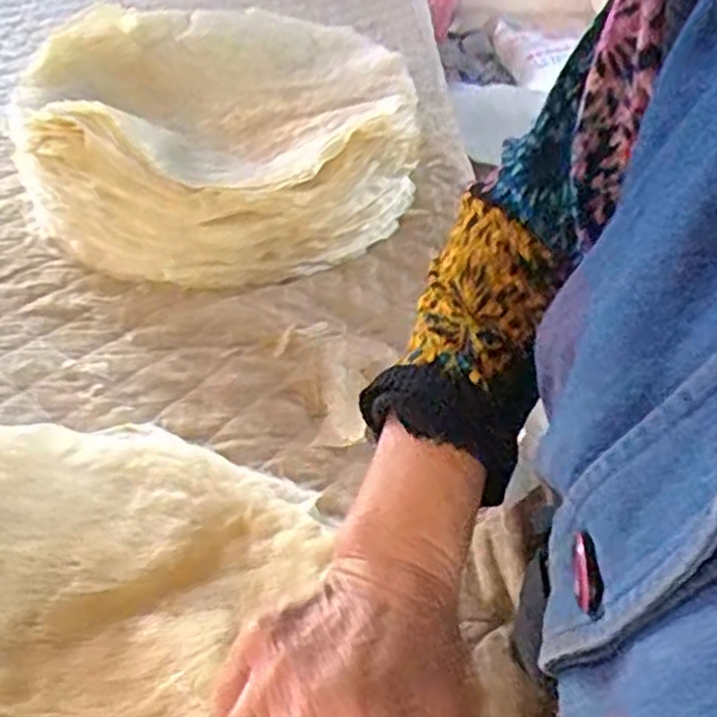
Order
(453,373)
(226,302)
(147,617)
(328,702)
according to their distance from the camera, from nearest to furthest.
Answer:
(328,702)
(453,373)
(147,617)
(226,302)

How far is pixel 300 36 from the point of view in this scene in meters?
0.833

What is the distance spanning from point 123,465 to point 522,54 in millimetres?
2640

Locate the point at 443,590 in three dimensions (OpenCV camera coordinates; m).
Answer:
(0.036, 0.099, 0.331)

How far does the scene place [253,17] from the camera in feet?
2.800

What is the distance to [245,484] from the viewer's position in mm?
463

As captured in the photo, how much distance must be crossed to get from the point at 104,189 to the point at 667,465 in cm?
51.7

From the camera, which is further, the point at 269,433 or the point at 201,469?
the point at 269,433

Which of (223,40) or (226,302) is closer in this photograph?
(226,302)

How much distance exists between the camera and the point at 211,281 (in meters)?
0.653

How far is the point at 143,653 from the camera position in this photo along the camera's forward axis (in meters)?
0.382

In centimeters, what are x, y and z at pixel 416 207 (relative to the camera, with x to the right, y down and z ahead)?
(5.8, -15.3, 77.5)

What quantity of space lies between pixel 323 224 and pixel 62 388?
255 mm

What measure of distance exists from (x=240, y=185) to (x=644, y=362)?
0.462 meters

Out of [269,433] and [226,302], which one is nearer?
[269,433]

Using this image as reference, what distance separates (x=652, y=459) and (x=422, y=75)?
0.926 metres

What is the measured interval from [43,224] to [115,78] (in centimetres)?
16.2

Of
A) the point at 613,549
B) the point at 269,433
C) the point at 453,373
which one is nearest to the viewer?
the point at 613,549

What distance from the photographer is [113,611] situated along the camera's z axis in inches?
15.69

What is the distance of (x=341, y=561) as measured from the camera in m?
0.340

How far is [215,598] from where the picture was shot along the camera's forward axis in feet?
1.342

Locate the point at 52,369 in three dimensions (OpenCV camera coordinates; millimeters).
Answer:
(-230, 9, 567)

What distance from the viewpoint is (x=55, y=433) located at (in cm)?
47.1
